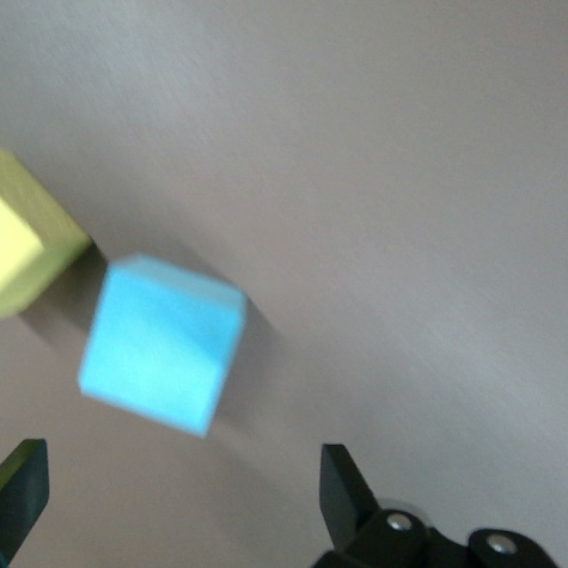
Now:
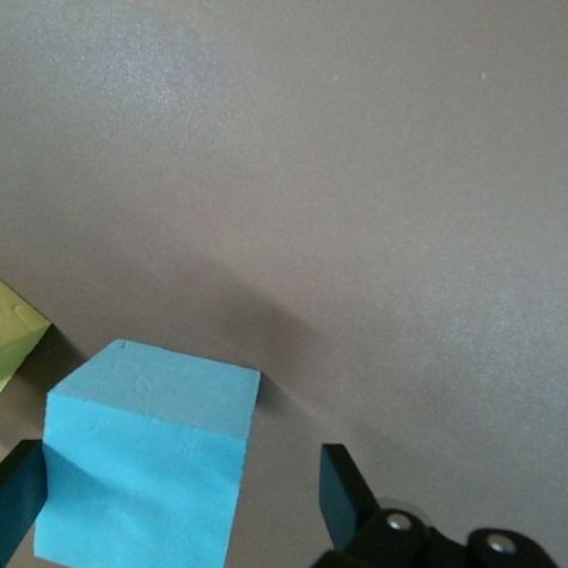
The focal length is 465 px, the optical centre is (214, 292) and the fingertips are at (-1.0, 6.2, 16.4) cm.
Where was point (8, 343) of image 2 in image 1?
[69, 242]
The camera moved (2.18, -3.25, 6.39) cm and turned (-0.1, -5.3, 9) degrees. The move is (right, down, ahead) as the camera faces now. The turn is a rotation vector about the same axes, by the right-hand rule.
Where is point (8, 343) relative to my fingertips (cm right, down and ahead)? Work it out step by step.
In image 1: (69, 242)
Lens distortion: small
Without the rotation = (69, 242) rotated by (0.1, 5.3, -9) degrees = (109, 262)
Parallax in x = 109 - 8 = 101 px
Pixels from centre = 109 - 214 = -105 px
Depth = (focal length * move right - pixels from centre * move ahead) / parallax = (465 * 2.18 - (-105) * 6.39) / 101 = (1013.7 - (-670.95)) / 101 = 1684.65 / 101 = 16.7 cm
Right of the camera = (x - centre x) * depth / focal length = (8 - 214) * 16.7 / 465 = -7.4 cm
Down from the camera = (y - centre y) * depth / focal length = (343 - 292) * 16.7 / 465 = 1.8 cm
Offset = (right, down, depth) - fingertips = (-7.4, 1.8, 16.7) - (-1.0, 6.2, 16.4) = (-6.4, -4.4, 0.3) cm
If I closed now, would that point be between the fingertips? no
